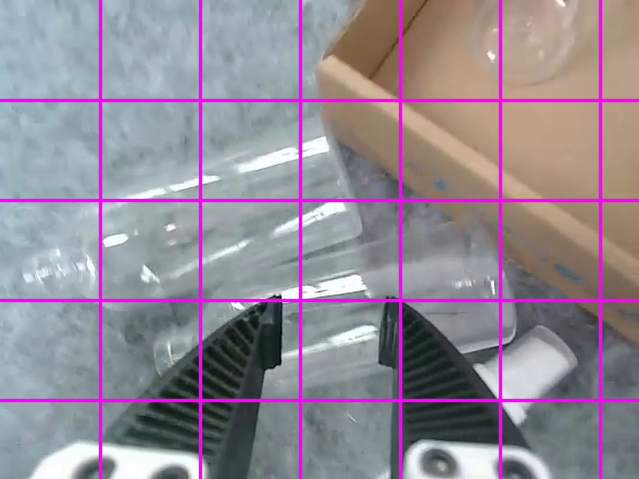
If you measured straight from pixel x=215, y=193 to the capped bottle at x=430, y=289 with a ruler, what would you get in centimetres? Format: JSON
{"result_cm": 9.1}

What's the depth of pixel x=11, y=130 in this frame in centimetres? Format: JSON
{"result_cm": 19.0}

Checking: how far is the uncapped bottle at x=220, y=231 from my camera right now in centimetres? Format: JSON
{"result_cm": 17.6}

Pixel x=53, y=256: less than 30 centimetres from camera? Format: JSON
{"result": true}

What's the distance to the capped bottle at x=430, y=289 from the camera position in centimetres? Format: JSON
{"result_cm": 16.6}

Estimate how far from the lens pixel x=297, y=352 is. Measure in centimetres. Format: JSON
{"result_cm": 16.6}

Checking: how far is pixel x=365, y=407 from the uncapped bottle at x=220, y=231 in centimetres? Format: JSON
{"result_cm": 8.6}

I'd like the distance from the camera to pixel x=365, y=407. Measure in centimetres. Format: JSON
{"result_cm": 16.3}

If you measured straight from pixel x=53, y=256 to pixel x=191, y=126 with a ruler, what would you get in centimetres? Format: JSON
{"result_cm": 7.6}

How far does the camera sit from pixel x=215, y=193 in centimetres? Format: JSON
{"result_cm": 17.9}

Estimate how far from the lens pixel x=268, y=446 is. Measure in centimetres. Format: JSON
{"result_cm": 16.3}

